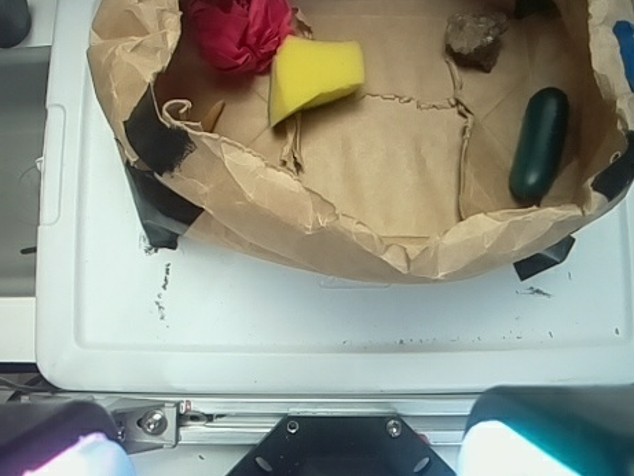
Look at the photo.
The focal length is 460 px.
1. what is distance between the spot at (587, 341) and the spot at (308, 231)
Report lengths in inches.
The segment joining the spot at (587, 341) and the spot at (308, 231) has a length of 8.8 inches.
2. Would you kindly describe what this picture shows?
A robot's gripper camera looks down at an open brown paper bag on a white plastic surface, with several small items inside the bag.
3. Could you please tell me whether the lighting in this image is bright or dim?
Bright, with some glare below
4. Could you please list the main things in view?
Paper bag, crumpled red item, yellow foam-like piece, brown rock-like lump, dark green rounded cylinder, black tape, white plastic surface, gripper parts
